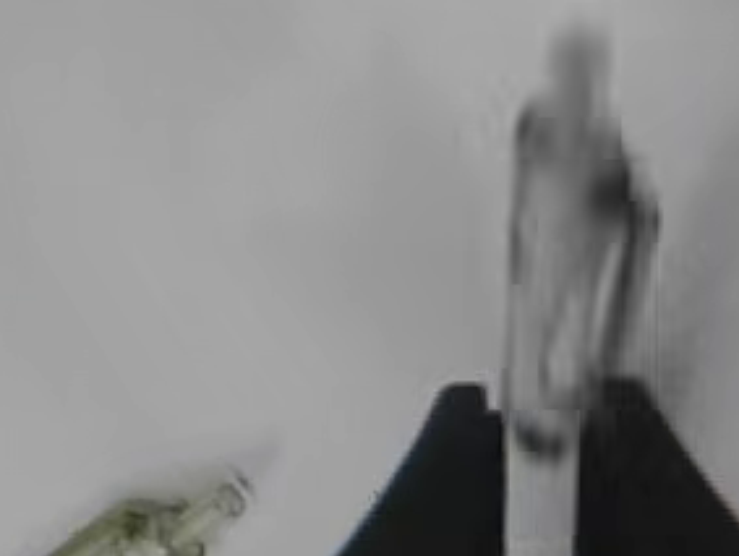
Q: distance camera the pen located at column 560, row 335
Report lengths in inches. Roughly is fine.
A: 8 inches
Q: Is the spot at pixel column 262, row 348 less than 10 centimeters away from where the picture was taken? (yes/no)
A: No
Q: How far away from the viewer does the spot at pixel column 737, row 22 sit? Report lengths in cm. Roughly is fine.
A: 18 centimeters
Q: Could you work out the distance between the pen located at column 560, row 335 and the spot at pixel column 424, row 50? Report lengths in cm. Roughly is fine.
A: 5 centimeters
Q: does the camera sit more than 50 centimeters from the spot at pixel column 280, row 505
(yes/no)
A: No
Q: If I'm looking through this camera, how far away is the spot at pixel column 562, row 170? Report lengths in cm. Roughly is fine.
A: 20 centimeters
